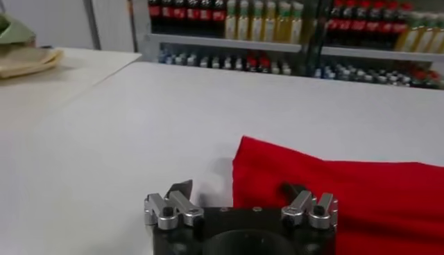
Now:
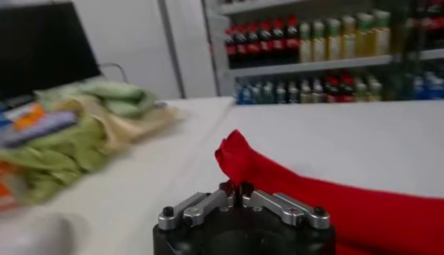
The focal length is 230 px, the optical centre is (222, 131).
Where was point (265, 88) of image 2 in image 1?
[188, 59]
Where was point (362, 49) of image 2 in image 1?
[279, 35]
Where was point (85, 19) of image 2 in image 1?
out of view
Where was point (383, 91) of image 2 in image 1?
hidden
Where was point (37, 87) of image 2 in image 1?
out of view
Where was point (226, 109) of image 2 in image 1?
[127, 64]
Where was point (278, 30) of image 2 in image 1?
[206, 1]
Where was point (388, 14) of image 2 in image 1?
[302, 6]
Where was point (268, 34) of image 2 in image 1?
[195, 2]
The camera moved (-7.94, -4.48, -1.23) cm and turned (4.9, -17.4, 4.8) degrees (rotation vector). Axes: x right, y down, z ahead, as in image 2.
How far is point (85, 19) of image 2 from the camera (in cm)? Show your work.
In image 1: out of view, so can't triangulate
Depth by eye ≈ 219.0 cm
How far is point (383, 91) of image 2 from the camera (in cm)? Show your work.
In image 1: hidden, so can't triangulate
Depth by eye ≈ 124.8 cm
